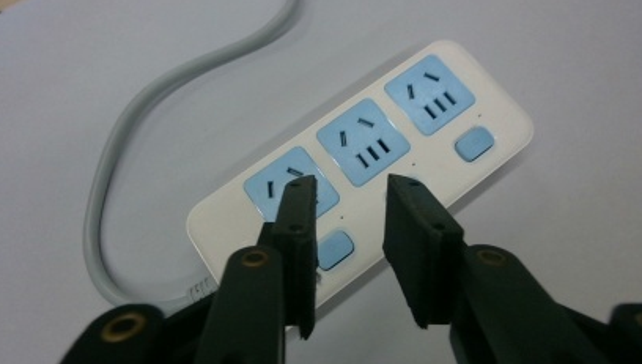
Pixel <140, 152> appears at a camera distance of 8 in.
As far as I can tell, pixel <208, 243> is 6 in from the camera.
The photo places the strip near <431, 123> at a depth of 7 in.
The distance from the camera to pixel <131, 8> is 9 in.
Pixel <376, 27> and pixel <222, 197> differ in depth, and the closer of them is pixel <222, 197>.
